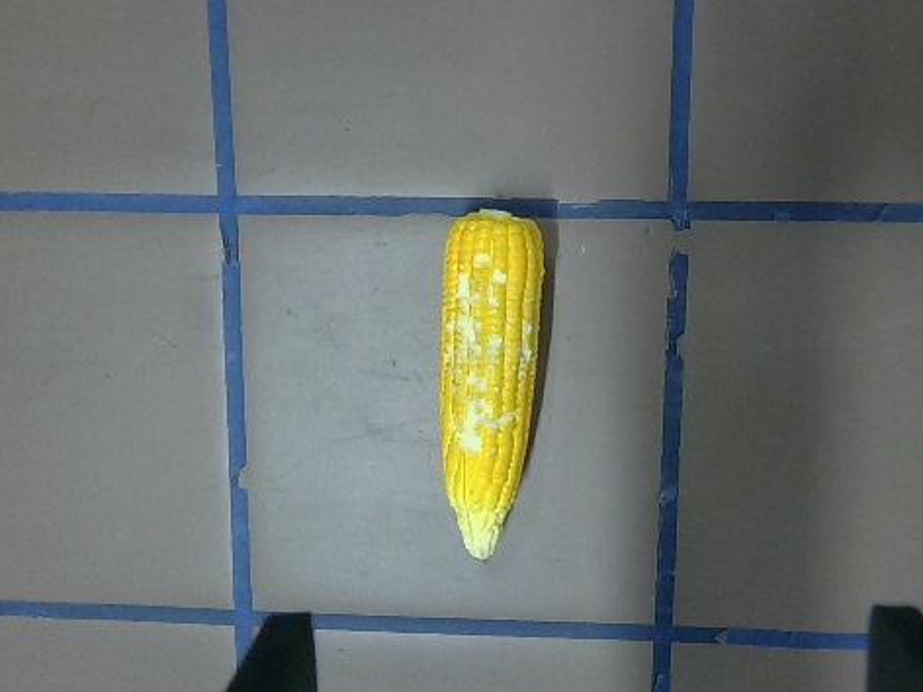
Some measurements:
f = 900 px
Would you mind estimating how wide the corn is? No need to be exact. 5 centimeters
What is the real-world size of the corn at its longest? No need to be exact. 19 centimeters
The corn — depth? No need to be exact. 43 centimeters
